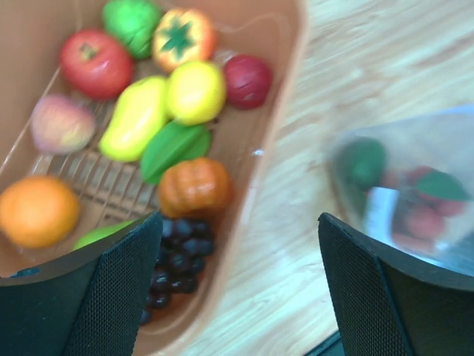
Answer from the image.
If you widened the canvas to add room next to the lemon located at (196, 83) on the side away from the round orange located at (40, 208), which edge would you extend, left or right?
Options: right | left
right
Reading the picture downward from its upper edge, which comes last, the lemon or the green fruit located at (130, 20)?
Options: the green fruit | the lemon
the lemon
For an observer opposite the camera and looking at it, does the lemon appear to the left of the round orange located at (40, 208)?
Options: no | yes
yes
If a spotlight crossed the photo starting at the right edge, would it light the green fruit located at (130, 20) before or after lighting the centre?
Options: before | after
after
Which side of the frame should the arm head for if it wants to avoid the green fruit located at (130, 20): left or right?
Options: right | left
right
